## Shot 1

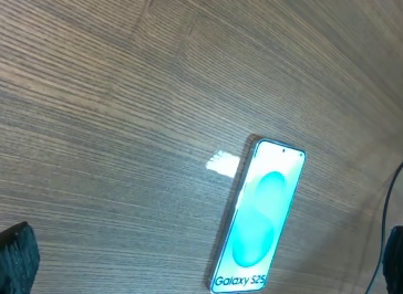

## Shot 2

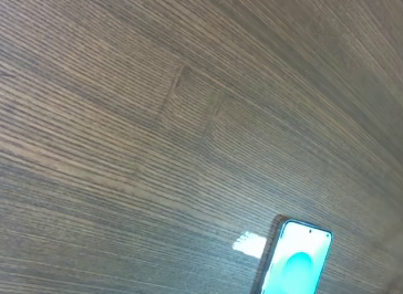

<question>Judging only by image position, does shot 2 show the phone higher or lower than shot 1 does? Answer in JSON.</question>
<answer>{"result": "lower"}</answer>
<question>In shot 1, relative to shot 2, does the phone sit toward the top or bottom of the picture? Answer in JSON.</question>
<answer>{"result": "top"}</answer>
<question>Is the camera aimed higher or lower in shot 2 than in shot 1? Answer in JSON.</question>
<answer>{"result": "higher"}</answer>
